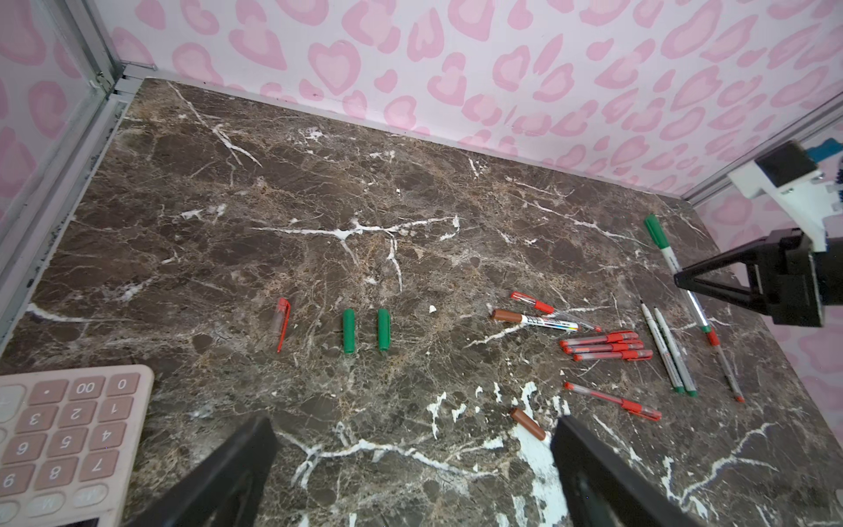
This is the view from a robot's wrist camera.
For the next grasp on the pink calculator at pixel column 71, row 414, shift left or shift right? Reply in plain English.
Measured against the claw, the pink calculator at pixel column 71, row 414 lies left.
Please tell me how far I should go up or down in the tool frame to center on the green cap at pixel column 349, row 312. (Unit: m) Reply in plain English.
For the arm to point straight at the green cap at pixel column 349, row 312, its up/down shift in gripper coordinates is 0.099 meters down.
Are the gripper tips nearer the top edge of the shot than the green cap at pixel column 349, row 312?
No.
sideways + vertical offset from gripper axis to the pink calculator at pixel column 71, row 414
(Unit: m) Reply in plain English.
Aligning the claw with the pink calculator at pixel column 71, row 414 in the gripper frame takes 0.242 meters to the left and 0.099 meters down.
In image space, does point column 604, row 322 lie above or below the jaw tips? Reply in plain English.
In the camera image, point column 604, row 322 is above the jaw tips.
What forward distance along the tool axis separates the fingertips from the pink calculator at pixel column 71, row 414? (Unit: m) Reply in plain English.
Only counting the approach direction, the pink calculator at pixel column 71, row 414 is forward of the fingertip plane by 0.086 meters.
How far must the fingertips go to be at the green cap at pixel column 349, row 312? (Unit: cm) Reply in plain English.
The separation between the fingertips and the green cap at pixel column 349, row 312 measures 23.3 centimeters.
